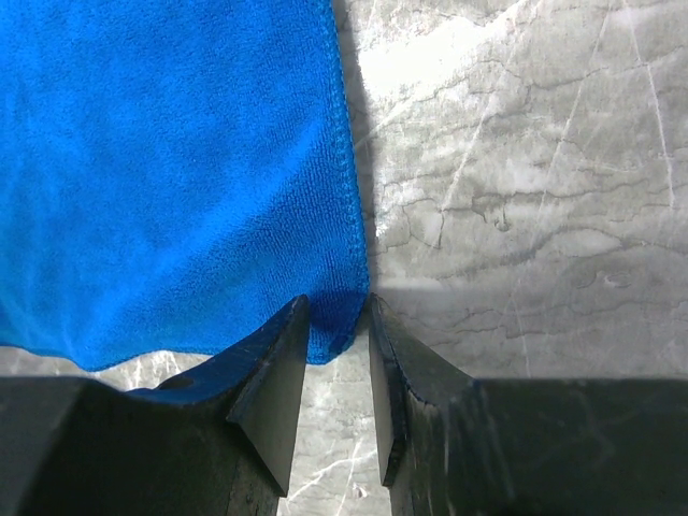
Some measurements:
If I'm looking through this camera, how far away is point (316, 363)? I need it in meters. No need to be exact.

about 0.16 m

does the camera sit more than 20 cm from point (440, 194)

no

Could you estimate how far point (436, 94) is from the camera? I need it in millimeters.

about 121 mm

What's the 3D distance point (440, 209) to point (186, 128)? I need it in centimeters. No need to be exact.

about 10 cm

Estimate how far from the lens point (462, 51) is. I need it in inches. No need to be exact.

about 5 in

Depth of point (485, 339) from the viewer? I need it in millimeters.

about 138 mm

